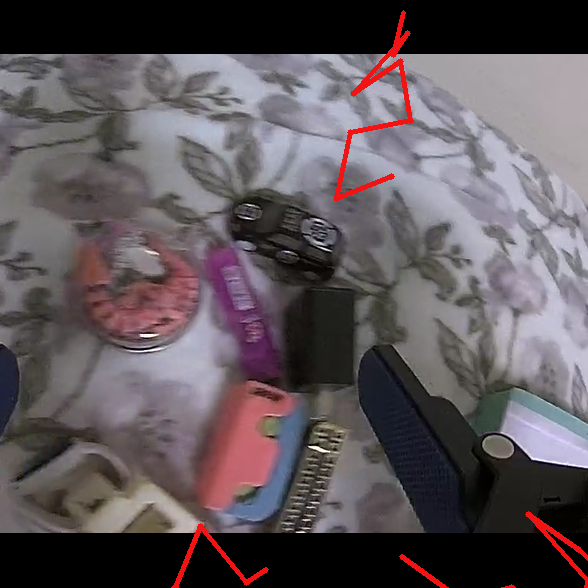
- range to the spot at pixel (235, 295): 26.4 centimetres.
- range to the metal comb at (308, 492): 23.6 centimetres.
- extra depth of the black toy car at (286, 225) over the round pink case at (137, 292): 4.1 centimetres.
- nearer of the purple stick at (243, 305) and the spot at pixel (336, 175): The purple stick at (243, 305).
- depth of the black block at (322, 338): 24.1 centimetres.
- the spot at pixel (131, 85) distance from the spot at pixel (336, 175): 16.3 centimetres.
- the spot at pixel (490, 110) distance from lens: 41.7 centimetres.
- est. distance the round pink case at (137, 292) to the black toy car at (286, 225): 9.4 centimetres.
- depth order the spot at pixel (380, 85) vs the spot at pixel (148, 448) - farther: The spot at pixel (380, 85).
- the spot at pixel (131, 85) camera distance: 30.4 centimetres.
